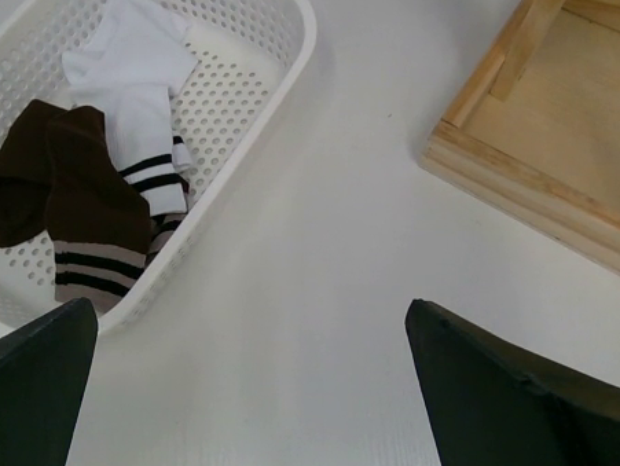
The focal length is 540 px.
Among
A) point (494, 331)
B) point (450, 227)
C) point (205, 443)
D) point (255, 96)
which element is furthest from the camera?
point (255, 96)

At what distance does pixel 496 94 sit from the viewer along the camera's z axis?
49.1 centimetres

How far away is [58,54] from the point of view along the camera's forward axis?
0.472m

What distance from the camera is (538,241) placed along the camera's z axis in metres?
0.450

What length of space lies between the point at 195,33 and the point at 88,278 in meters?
0.265

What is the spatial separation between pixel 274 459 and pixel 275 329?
0.313 feet

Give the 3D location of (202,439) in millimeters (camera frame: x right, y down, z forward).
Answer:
(-79, 151, 383)

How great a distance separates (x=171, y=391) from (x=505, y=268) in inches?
10.97

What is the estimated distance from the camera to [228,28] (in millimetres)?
505

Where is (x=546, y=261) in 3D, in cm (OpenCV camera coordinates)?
(18.7, 2.3, 44.3)

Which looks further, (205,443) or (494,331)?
(494,331)

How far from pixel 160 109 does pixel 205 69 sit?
0.235ft

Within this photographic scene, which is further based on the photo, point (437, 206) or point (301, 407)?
point (437, 206)

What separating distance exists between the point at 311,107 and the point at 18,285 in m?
0.297

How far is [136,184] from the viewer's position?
424 millimetres

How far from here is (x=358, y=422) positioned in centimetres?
39.0

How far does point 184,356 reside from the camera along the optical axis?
40.6 cm

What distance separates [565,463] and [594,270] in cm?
40.8

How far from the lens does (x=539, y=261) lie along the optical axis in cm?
44.3

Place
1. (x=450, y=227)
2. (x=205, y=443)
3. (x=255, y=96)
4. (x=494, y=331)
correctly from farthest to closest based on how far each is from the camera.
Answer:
(x=255, y=96) > (x=450, y=227) > (x=494, y=331) > (x=205, y=443)

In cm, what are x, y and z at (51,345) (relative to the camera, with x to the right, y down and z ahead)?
(-5.6, 2.5, 11.2)

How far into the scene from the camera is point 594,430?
7.2 cm
